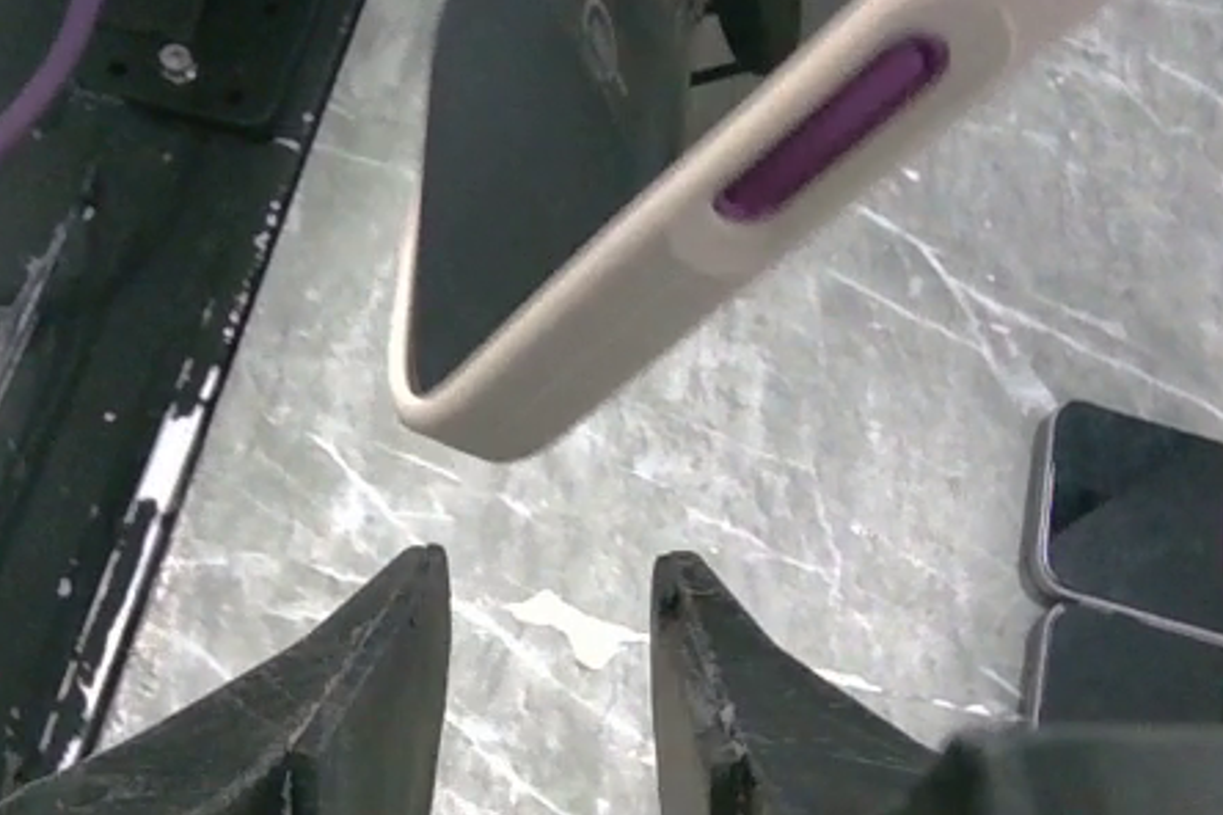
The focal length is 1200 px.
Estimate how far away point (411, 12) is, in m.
0.442
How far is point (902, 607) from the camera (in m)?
0.373
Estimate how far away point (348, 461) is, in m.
0.370
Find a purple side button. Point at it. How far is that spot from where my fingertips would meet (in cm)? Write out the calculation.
Where the fingertips would meet: at (551, 580), depth ~ 14.9 cm
Purple side button: at (904, 70), depth ~ 7.4 cm
Ahead = object depth - fingertip depth = 7.4 - 14.9 = -7.5 cm
Right of the fingertips ~ 2.5 cm
Down from the fingertips ~ -4.1 cm
Straight-line distance = sqrt(ahead**2 + right**2 + down**2) = sqrt((-7.5)**2 + 2.5**2 + (-4.1)**2) = 8.9 cm
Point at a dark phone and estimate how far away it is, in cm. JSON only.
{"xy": [1122, 670], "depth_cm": 36.6}
